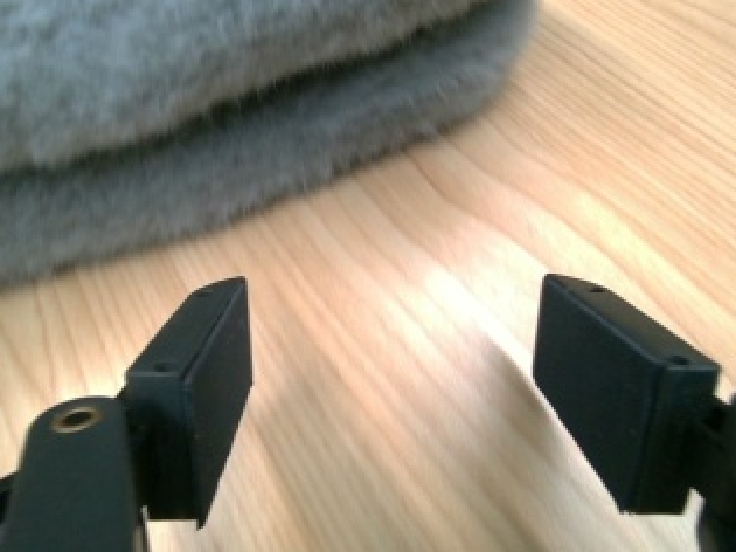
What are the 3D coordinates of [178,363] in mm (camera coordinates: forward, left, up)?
(66, 25, -12)

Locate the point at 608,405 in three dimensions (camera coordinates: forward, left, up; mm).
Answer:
(75, -35, -19)

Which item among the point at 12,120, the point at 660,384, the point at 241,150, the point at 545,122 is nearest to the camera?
the point at 660,384

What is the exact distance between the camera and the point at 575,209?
0.442ft

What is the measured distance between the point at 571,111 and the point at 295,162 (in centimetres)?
8.3

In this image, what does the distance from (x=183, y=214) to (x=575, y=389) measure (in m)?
0.099

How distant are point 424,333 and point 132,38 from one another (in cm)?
8.9

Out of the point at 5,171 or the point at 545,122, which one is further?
the point at 545,122

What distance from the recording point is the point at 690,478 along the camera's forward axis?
0.223 feet

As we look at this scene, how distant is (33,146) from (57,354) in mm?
48

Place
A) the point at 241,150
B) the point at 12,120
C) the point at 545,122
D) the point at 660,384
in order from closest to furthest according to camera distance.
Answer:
the point at 660,384
the point at 12,120
the point at 241,150
the point at 545,122

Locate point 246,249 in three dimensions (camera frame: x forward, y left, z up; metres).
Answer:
(0.130, 0.031, 0.007)

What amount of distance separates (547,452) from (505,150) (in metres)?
0.081

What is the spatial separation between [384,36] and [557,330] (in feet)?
0.262

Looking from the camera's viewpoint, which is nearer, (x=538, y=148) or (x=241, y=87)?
(x=241, y=87)

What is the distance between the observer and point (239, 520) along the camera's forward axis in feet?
0.332

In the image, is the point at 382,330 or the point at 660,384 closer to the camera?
the point at 660,384

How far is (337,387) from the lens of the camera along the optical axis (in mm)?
114

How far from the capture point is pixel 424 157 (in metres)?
0.144

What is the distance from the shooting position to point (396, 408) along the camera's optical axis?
111 mm

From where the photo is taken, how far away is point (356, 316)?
0.121 m

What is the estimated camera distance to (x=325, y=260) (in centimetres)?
12.9

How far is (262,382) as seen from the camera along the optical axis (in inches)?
4.49
